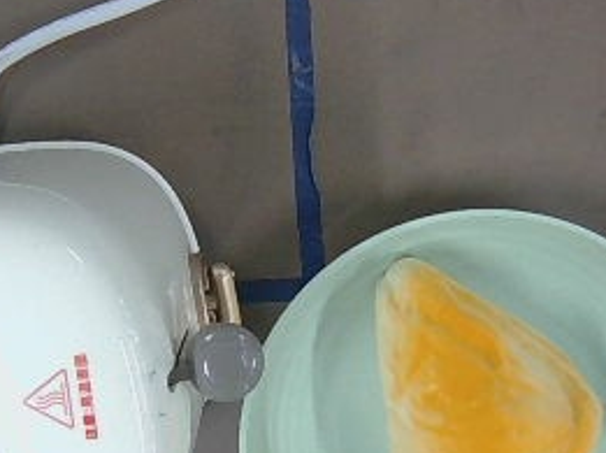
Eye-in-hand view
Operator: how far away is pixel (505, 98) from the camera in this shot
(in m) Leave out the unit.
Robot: 0.445
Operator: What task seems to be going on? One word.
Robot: Cooking
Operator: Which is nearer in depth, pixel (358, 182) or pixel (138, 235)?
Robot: pixel (138, 235)
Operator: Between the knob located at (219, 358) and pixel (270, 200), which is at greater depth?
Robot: pixel (270, 200)
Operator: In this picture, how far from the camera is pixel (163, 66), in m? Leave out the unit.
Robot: 0.438
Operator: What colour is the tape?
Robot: The tape is blue.
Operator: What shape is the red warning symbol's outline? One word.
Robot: Triangle
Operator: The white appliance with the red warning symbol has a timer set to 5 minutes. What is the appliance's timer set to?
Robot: 5 minutes
